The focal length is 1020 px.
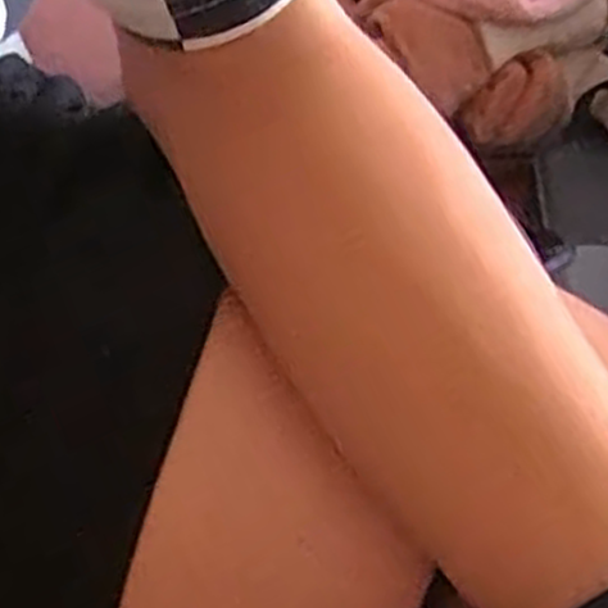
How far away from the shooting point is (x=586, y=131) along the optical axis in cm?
48.7

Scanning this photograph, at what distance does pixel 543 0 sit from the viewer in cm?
44.1

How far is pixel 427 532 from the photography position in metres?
0.257

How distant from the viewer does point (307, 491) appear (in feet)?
0.926

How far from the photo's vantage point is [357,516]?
27.5 cm

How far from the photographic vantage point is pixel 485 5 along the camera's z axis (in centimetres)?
44.2

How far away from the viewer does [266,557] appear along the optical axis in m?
0.289

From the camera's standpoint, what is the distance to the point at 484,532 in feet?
0.798

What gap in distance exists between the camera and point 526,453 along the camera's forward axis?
232 millimetres
